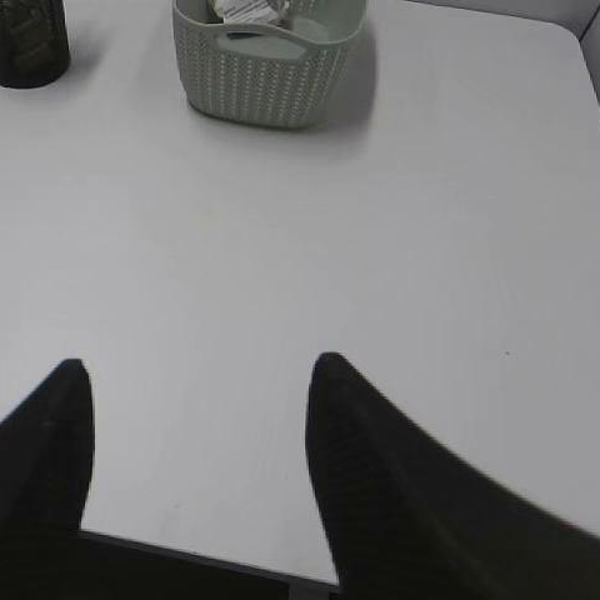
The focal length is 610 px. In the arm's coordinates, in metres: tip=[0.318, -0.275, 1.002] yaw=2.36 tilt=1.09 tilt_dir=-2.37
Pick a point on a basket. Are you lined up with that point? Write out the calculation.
Basket: at (263, 75)
Where the gripper would land if it went straight down: below the picture
Gap right in the picture ≈ 0.056 m
Gap up in the picture ≈ 0.354 m
Picture right, in the arm's axes = (cos(yaw), sin(yaw)) = (cos(2.36), sin(2.36)) = (-0.710, 0.704)
Picture up, in the arm's axes = (-sin(yaw), cos(yaw)) = (-0.704, -0.710)
Move = gap right * picture right + gap up * picture up = 0.056 * (-0.710, 0.704) + 0.354 * (-0.704, -0.710) = (-0.289, -0.212) m
Goal = tip + move = (0.318, -0.275) + (-0.289, -0.212) = (0.029, -0.487) m
Distance to move = sqrt((-0.289)^2 + (-0.212)^2) = 0.358 m
Lined up (within 0.02 m)? 0.358 >= 0.02, so no
